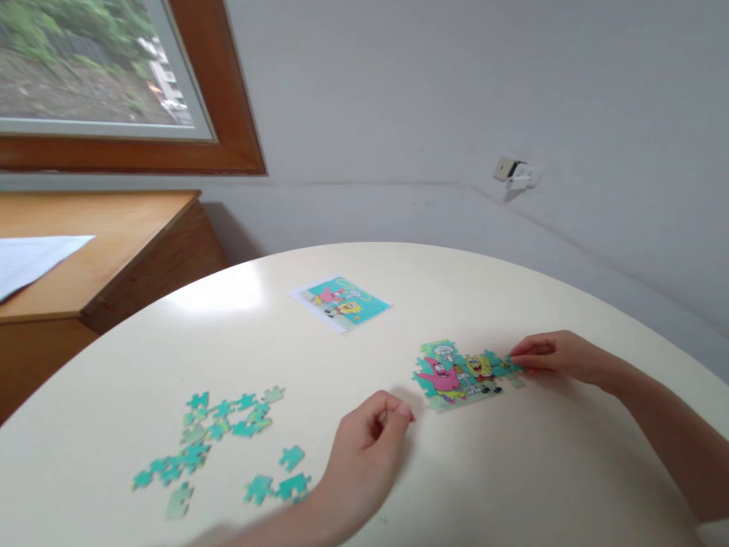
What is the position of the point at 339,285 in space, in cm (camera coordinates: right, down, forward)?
(-4.2, 2.7, 46.9)

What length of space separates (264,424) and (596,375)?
0.34 metres

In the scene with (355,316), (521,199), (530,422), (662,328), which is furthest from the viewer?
(521,199)

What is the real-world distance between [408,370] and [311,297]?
0.21m

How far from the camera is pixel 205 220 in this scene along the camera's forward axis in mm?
994

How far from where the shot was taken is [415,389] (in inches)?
11.82

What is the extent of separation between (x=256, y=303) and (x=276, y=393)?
0.18 m

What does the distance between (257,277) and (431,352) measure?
1.087 feet

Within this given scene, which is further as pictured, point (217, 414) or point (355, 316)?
point (355, 316)

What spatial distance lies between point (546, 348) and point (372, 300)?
249 millimetres

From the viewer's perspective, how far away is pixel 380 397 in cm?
23.4

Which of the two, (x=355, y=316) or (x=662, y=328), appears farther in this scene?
(x=662, y=328)

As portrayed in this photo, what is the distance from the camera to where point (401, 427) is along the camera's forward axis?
212 millimetres

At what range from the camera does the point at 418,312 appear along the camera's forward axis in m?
0.41

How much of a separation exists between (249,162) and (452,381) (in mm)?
1098

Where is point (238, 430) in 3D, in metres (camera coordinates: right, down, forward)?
(-0.119, 0.199, 0.262)

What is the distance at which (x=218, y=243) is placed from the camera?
1.11m

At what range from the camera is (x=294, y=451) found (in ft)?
0.80

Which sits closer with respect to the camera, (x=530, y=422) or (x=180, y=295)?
(x=530, y=422)

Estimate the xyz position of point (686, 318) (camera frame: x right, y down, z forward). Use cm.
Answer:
(60.7, 11.3, 47.7)

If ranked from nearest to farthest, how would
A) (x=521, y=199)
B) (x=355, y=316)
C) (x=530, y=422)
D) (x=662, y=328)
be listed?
1. (x=530, y=422)
2. (x=355, y=316)
3. (x=662, y=328)
4. (x=521, y=199)

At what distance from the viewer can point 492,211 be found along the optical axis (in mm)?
1009

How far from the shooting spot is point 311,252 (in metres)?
0.56
